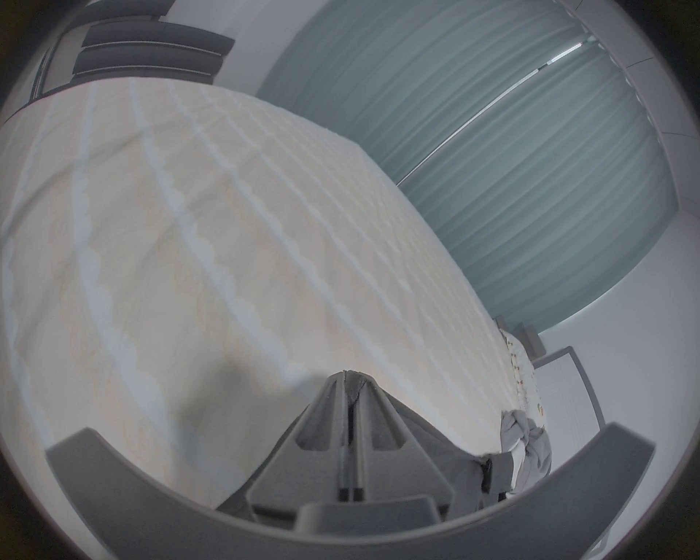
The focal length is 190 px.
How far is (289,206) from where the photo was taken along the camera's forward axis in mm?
208

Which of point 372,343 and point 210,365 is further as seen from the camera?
point 372,343

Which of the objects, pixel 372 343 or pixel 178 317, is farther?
pixel 372 343

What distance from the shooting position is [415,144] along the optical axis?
3.391 feet

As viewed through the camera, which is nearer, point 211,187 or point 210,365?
point 210,365

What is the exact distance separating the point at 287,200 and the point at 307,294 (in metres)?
0.124

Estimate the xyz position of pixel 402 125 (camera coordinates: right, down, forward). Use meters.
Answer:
(0.351, -1.009, 1.009)

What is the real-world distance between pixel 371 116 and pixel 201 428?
1566 mm

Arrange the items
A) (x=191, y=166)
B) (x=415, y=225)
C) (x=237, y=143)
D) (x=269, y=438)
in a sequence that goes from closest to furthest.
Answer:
(x=269, y=438) → (x=191, y=166) → (x=237, y=143) → (x=415, y=225)

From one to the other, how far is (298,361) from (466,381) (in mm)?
329

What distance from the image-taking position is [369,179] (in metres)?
0.562

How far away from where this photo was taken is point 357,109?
1.054 meters

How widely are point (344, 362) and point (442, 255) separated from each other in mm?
705

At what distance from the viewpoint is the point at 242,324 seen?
111 millimetres

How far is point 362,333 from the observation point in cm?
18.2

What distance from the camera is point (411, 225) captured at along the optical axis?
0.604 meters

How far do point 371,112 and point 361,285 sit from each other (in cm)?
141.6

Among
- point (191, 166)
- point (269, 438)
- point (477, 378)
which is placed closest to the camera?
point (269, 438)

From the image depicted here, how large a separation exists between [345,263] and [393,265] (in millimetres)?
123

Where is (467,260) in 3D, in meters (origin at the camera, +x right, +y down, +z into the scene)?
(0.847, -0.138, 1.223)

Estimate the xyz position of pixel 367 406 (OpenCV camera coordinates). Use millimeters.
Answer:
(7, 51, 67)

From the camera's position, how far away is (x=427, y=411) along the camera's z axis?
17.9cm

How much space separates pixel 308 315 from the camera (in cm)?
15.1
